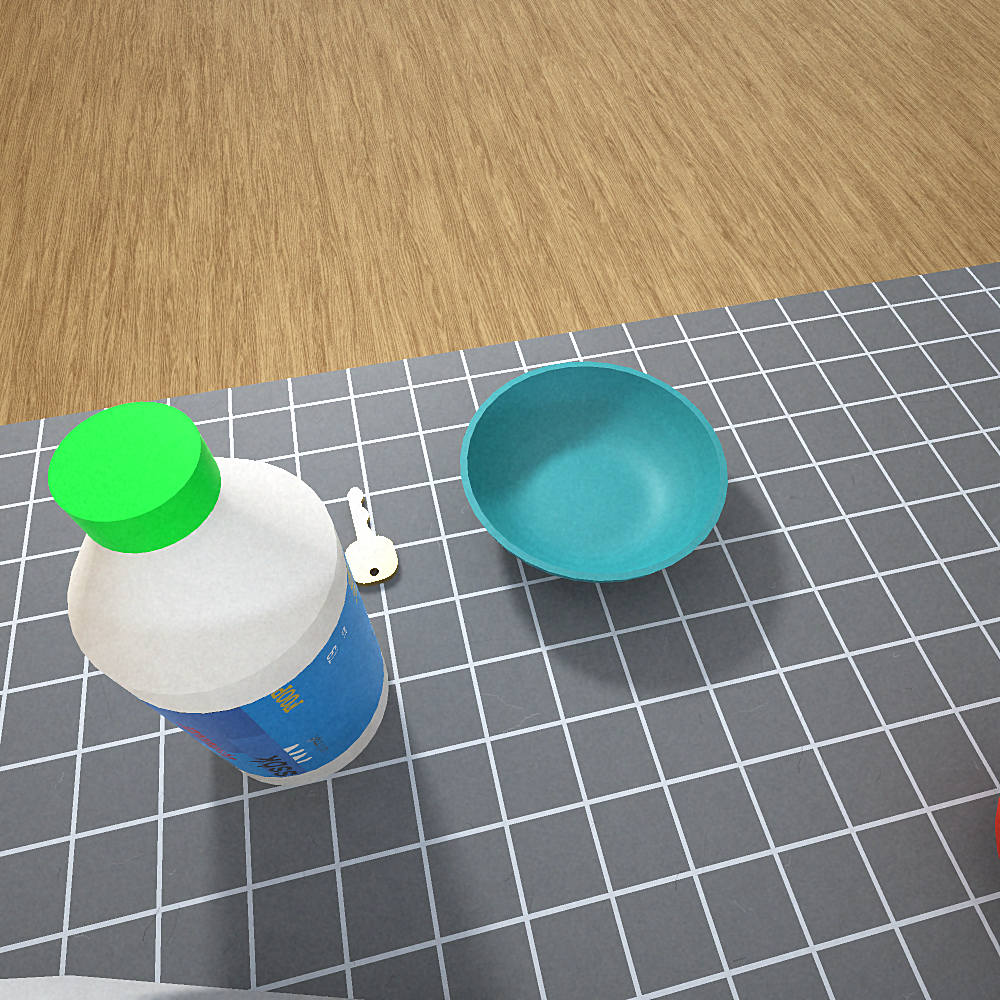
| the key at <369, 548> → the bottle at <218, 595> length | 147 mm |
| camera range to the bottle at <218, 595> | 162 mm |
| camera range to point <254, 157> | 1894 mm |
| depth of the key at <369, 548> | 308 mm |
